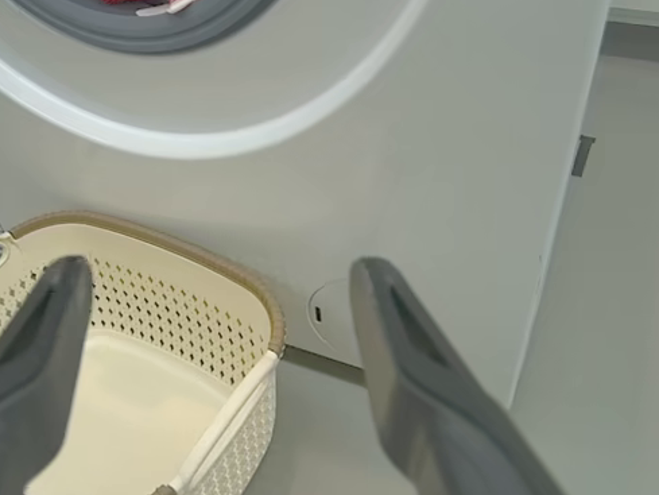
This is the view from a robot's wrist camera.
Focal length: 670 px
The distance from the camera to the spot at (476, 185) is 16.5 inches.
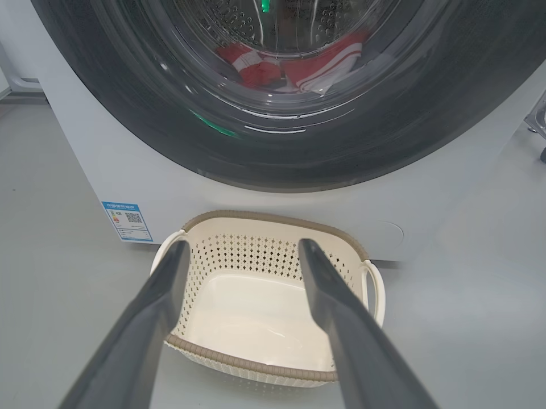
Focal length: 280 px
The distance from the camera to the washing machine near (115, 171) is 14.6 inches.
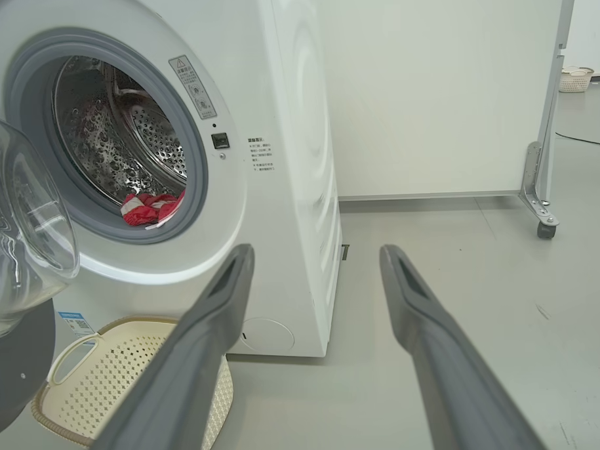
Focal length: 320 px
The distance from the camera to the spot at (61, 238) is 14.8 inches.
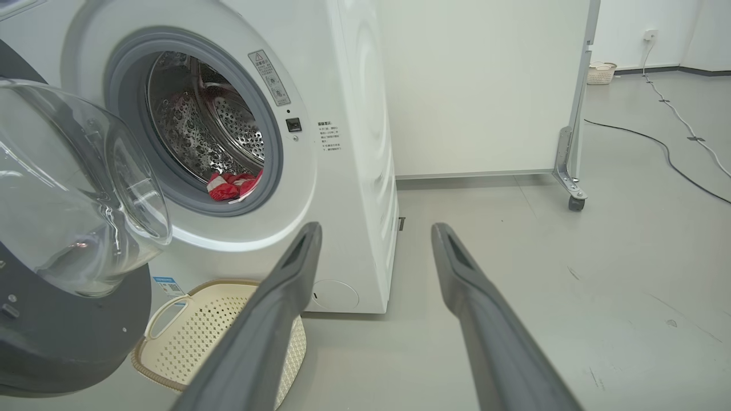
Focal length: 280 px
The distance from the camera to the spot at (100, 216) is 11.8 inches.
